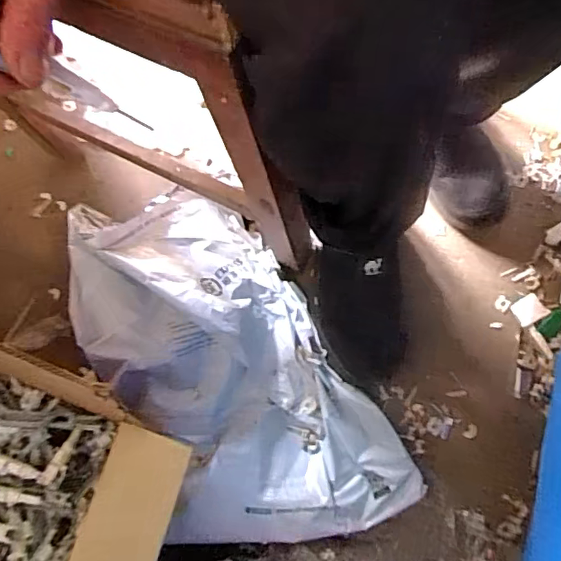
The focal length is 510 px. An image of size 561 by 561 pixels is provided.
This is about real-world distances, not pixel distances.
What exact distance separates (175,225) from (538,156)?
483mm

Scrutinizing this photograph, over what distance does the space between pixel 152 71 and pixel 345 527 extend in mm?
620

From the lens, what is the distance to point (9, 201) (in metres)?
0.71

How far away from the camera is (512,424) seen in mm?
592

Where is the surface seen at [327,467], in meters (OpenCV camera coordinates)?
(0.053, 0.213, 0.583)

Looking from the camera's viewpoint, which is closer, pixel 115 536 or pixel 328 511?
pixel 115 536

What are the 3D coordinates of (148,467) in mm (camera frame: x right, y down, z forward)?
(-109, 156, 426)

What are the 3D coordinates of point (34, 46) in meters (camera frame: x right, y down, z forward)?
(-0.131, -0.125, 0.274)

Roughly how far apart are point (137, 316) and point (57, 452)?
16.0cm

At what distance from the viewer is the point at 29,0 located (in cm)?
26.2

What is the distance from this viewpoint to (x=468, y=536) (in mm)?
554

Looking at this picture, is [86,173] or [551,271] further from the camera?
[86,173]

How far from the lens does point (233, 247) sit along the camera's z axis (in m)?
0.65

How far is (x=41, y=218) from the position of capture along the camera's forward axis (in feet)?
2.33

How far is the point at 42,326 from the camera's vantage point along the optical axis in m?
0.67

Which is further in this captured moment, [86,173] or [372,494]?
[86,173]

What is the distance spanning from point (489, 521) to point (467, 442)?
0.09m

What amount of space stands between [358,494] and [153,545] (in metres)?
0.25

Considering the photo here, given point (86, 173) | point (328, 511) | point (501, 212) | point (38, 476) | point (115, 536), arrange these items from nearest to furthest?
point (115, 536) → point (38, 476) → point (328, 511) → point (501, 212) → point (86, 173)

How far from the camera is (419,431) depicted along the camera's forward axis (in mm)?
595

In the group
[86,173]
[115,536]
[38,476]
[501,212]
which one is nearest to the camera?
[115,536]

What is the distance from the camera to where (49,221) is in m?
0.71

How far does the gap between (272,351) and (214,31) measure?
405 mm
